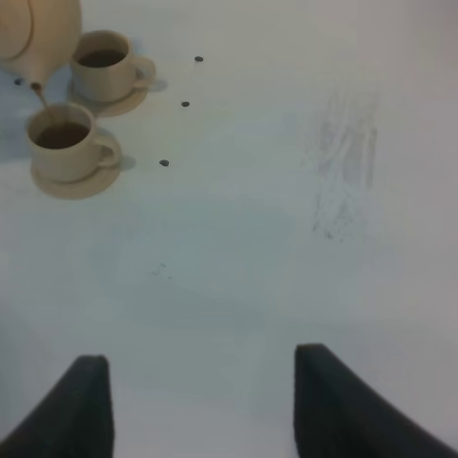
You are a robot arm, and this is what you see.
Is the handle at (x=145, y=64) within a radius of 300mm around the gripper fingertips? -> No
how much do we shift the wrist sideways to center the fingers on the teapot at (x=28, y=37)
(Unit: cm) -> left 9.8
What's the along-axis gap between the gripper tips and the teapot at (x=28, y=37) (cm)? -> 30.2
